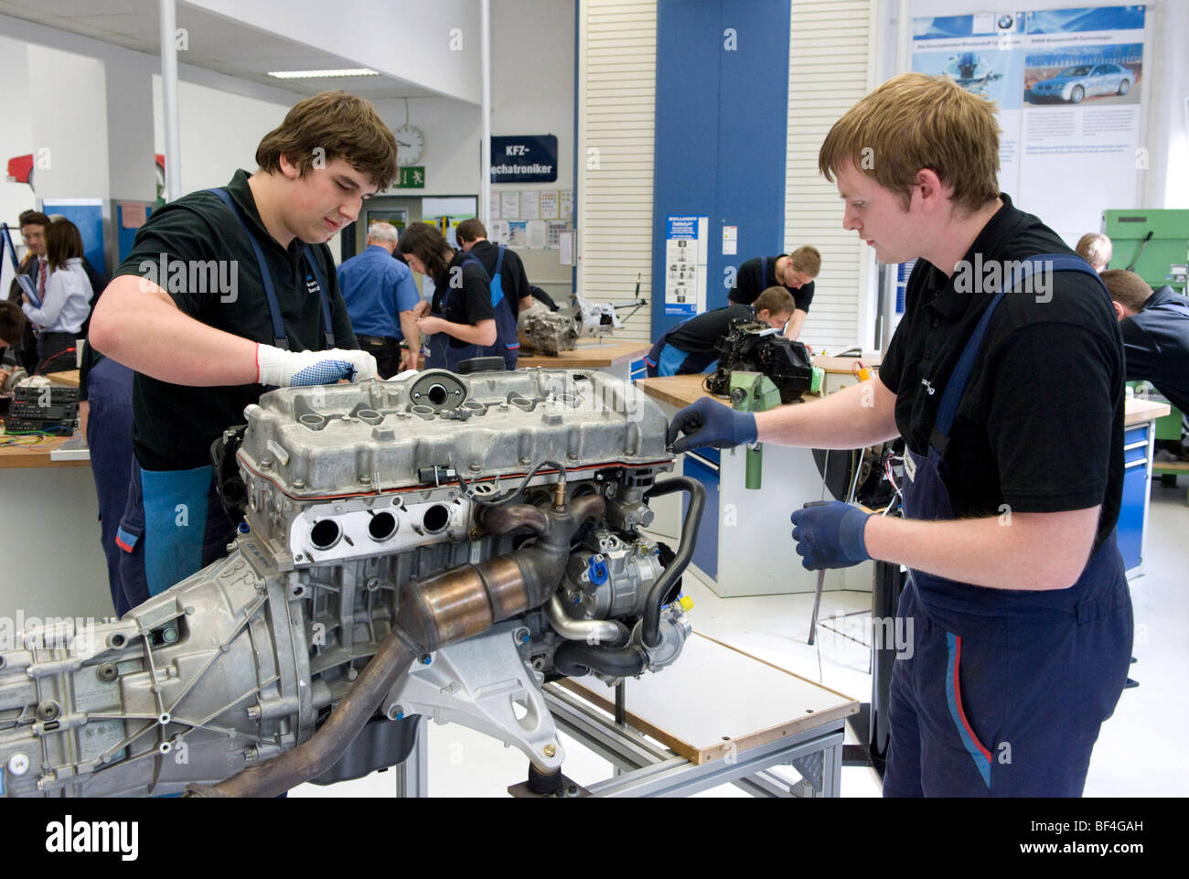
For the log: distance between the young man in black polo shirt at <973, 460> and the electrical wire at <510, 494>? Don't use digits.
Answer:
Seventy-four centimetres
Depth reading at the blue work overalls at <1002, 649>? Don't use digits.
Answer:
Two hundred twenty centimetres
Is the camera closer to the young man in black polo shirt at <973, 460> than to the blue work glove at <710, 427>? Reply YES or NO.
Answer:
YES
Quick one: depth of the white and blue work glove at <310, 367>? Don't use digits.
Answer:
Two hundred forty-three centimetres
